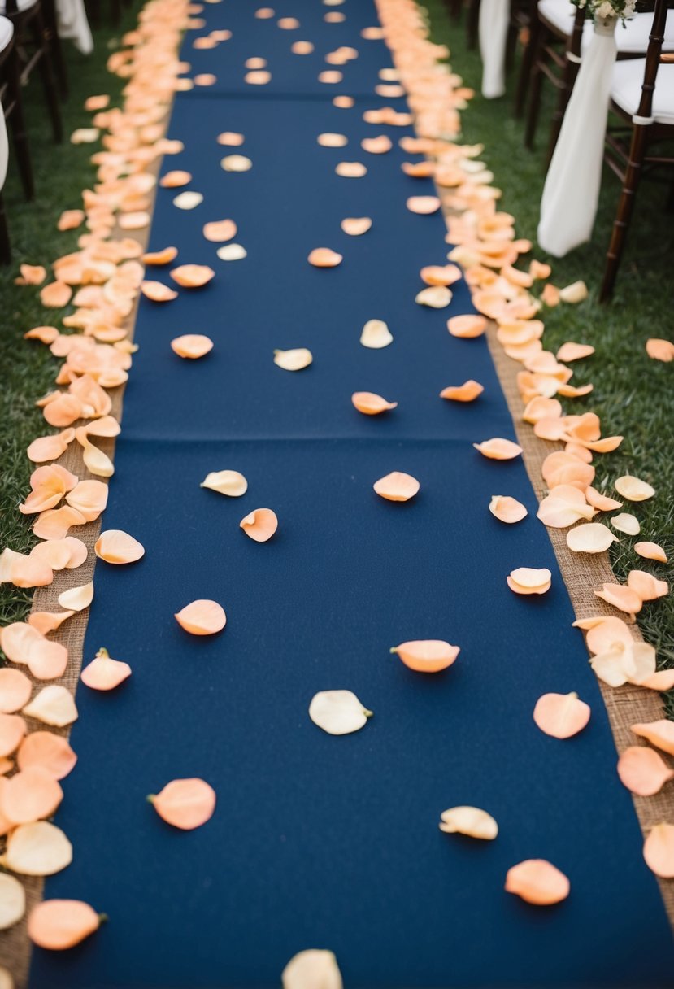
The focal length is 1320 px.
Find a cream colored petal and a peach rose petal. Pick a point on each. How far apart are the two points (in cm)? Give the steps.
Cream colored petal: pixel (338, 712), depth ≈ 136.6 cm
Peach rose petal: pixel (61, 924), depth ≈ 121.2 cm
Difference in the image plane ≈ 30.5 cm
Depth difference = 136.6 - 121.2 = 15.4 cm
Distance = √(difference in the image plane² + depth difference²) = √(30.5² + 15.4²) = 34.2 cm
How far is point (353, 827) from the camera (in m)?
1.290
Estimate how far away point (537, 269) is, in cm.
201.4
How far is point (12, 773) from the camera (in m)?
1.310
